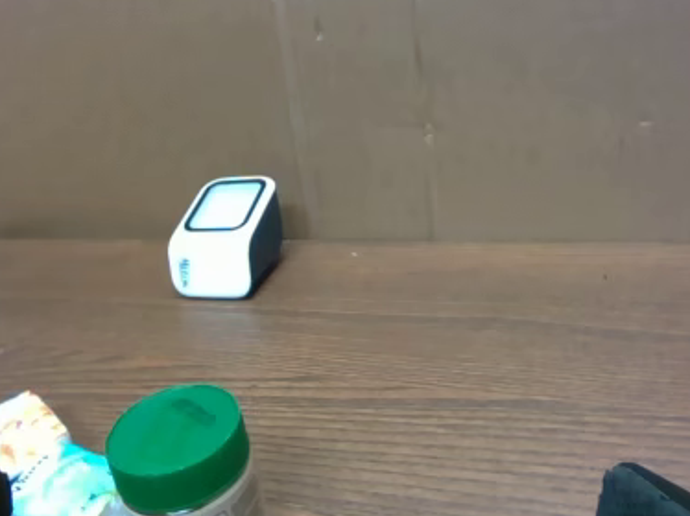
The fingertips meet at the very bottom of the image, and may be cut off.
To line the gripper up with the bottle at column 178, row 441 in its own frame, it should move 6.3 centimetres to the left and 11.4 centimetres down.
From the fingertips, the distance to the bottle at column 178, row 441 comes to 19.6 centimetres.
